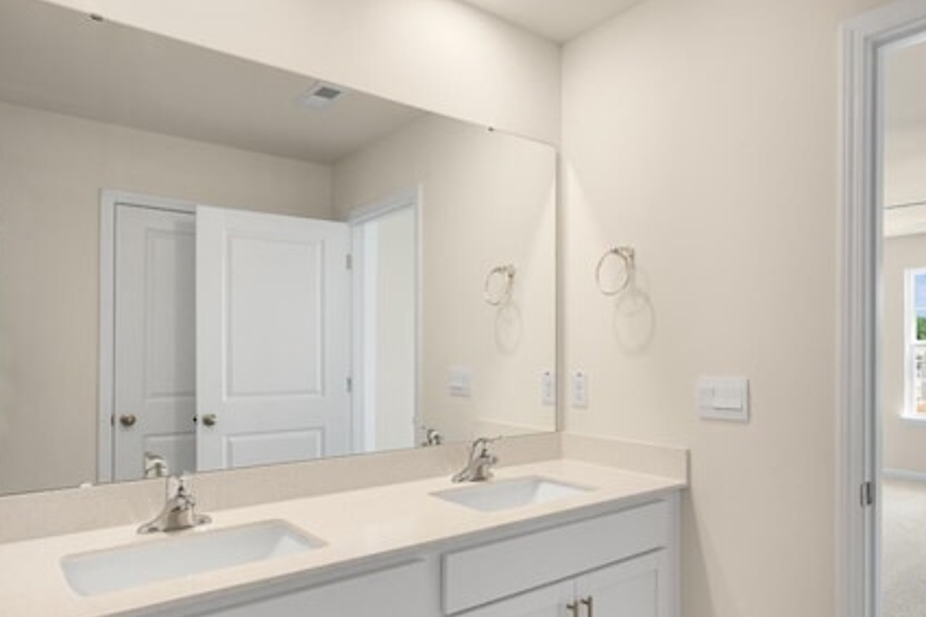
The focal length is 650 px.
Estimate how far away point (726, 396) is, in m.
1.953
